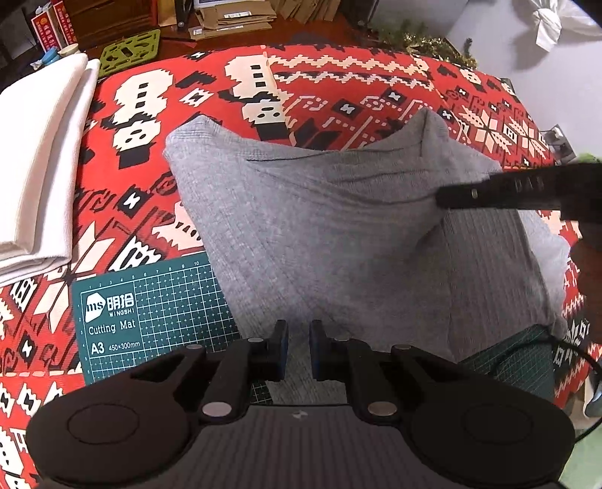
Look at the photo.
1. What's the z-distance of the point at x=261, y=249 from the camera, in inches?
~7.5 inches.
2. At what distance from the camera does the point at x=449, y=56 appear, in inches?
~40.3 inches.
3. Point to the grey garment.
x=339, y=233
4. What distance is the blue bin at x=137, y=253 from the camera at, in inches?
No blue bin in view.
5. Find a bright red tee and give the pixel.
Bright red tee not visible.
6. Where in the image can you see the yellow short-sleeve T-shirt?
Yellow short-sleeve T-shirt not found.
